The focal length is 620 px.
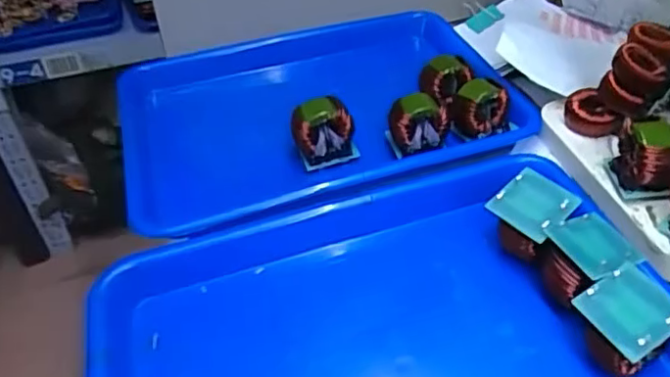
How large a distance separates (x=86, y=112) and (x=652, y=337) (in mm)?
1791

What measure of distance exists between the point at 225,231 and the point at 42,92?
156.3 centimetres

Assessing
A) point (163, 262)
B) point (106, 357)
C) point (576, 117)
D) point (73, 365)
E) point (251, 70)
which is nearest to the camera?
point (106, 357)

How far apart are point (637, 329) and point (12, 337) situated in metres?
1.415

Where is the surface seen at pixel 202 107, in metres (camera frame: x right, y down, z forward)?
(-0.128, -0.082, 0.632)

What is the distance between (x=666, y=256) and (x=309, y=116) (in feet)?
0.931

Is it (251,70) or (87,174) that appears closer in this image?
(251,70)

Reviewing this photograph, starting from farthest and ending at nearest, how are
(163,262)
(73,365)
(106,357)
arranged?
(73,365)
(163,262)
(106,357)

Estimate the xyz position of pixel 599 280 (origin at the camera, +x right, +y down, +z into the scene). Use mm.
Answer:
(154, 54, 353)

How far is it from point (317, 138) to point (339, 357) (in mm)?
192

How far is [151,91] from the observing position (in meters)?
0.621

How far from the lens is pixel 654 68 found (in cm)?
45.6

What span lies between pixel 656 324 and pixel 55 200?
4.557 feet

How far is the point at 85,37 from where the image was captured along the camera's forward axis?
1.285 metres

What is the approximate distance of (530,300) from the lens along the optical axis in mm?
406

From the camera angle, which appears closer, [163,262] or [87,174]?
[163,262]

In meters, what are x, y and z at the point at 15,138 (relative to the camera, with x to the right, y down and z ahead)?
(-0.650, -0.110, 1.375)

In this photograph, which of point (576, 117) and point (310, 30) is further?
point (310, 30)

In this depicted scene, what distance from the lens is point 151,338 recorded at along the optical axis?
1.348 ft

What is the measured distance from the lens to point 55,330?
1440 mm

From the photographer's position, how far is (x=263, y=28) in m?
0.671

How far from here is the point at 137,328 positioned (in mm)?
415

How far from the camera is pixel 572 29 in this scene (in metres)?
0.582
